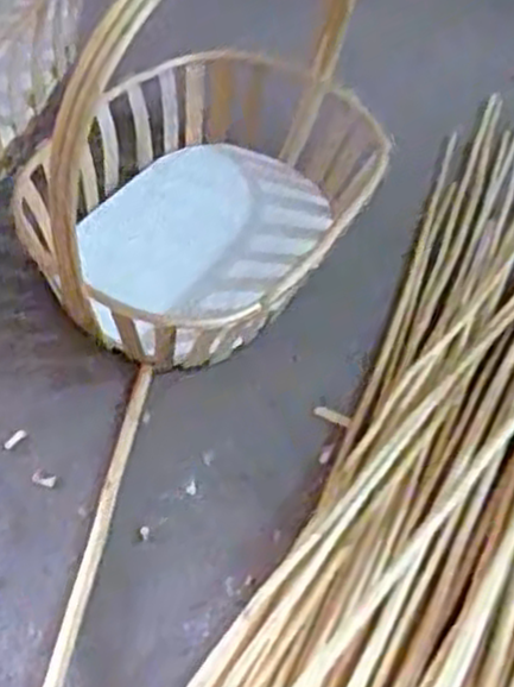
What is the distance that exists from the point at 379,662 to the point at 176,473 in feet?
0.779

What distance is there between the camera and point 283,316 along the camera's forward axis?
96.9 cm

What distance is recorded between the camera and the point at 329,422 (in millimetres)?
909

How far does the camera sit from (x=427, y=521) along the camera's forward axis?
2.639 ft

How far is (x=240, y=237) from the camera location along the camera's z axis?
997mm

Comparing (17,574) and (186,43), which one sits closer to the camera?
(17,574)

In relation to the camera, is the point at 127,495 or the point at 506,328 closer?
the point at 127,495

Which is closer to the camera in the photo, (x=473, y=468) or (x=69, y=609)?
(x=69, y=609)

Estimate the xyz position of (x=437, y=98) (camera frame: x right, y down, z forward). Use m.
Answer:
(0.280, -0.386, 1.529)

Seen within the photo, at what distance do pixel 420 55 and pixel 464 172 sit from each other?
1.474 ft

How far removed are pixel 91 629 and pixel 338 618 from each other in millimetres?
197

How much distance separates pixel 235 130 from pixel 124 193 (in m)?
0.178

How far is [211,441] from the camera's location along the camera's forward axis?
87.3 cm

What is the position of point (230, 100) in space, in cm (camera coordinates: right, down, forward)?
(-3.2, -27.8, 108.6)

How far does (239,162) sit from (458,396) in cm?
37.0

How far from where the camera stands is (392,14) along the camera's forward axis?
4.860ft

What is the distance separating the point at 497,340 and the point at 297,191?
10.64 inches

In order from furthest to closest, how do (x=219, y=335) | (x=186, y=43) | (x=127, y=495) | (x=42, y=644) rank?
(x=186, y=43) > (x=219, y=335) > (x=127, y=495) > (x=42, y=644)

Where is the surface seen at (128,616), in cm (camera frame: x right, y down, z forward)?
(-10.5, 22.2, 75.9)

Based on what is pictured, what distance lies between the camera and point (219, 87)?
1.068m

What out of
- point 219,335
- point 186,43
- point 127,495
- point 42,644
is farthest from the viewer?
point 186,43

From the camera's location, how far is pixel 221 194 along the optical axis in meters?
1.032

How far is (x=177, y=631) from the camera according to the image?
29.74 inches
